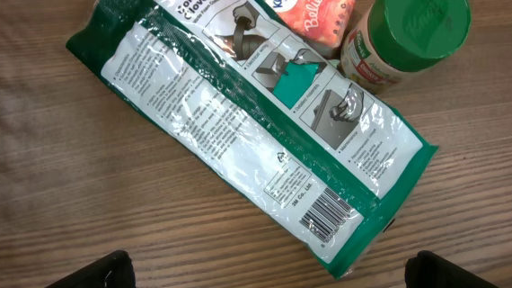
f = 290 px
1. Do you know how far the fingertips are from the black barcode seen at column 324, row 217? No need to be exact.
14 centimeters.
2. How far away along the pointing direction is the green packet seen at column 311, row 147 from the gripper fingertips? No need to be exact.
14 centimeters.
3. By how much, and which way, is the green packet seen at column 311, row 147 off to the side of the gripper? No need to be exact.
3 centimeters right.
